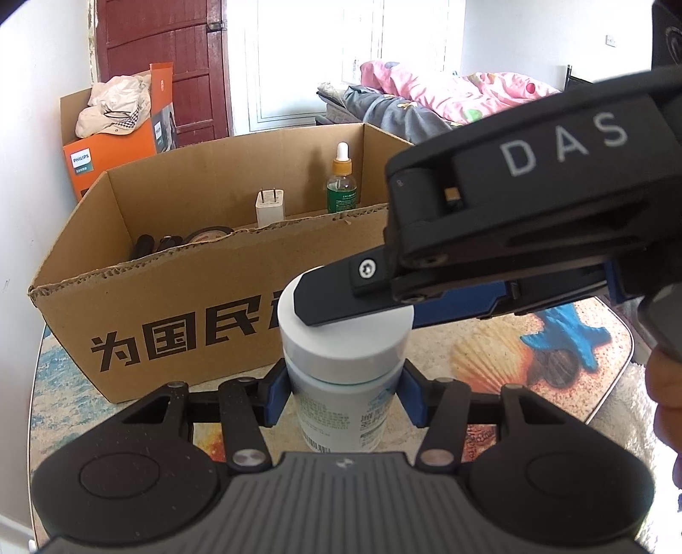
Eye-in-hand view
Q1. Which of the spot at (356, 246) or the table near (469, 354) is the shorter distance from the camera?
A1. spot at (356, 246)

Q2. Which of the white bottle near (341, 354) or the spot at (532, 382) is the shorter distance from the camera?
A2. white bottle near (341, 354)

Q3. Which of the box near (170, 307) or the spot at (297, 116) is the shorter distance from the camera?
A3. box near (170, 307)

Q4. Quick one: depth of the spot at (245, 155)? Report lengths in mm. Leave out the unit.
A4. 322

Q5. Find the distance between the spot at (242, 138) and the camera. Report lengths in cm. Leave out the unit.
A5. 30.9

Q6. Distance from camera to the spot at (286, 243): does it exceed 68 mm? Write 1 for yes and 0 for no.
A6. 1

